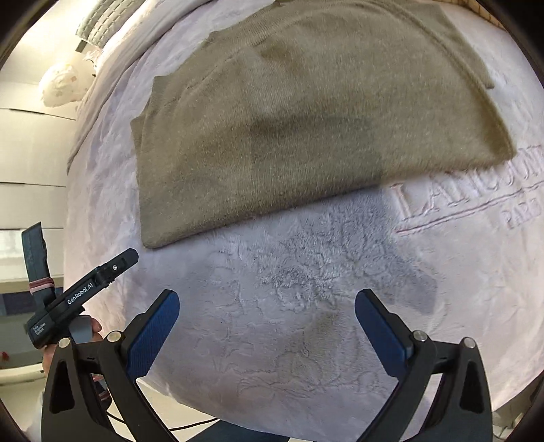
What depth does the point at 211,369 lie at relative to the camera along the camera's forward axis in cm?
18.0

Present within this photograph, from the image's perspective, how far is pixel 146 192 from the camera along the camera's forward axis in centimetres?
24.6

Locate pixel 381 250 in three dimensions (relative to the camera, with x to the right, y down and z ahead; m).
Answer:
(0.072, 0.012, 0.118)

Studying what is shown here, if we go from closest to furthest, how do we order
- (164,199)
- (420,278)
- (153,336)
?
1. (153,336)
2. (420,278)
3. (164,199)

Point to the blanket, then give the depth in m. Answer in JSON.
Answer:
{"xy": [306, 323], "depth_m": 0.135}

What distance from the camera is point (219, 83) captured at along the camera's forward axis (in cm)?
18.8

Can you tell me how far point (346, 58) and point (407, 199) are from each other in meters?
0.13

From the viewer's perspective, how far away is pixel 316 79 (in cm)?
13.8

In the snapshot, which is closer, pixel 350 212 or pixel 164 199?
pixel 350 212

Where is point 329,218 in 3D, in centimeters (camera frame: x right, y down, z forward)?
(4.3, -0.9, 14.0)

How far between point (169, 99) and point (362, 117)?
0.26 metres

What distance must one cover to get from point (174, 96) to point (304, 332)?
315 millimetres

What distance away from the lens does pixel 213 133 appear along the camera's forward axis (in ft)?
0.62

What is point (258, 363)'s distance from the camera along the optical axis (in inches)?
5.89

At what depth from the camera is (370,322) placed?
0.09 metres

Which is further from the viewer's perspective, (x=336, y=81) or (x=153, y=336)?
(x=336, y=81)

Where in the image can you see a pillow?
(64, 85)

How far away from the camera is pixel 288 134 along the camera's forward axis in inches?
6.22

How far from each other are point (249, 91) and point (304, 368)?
0.796 ft
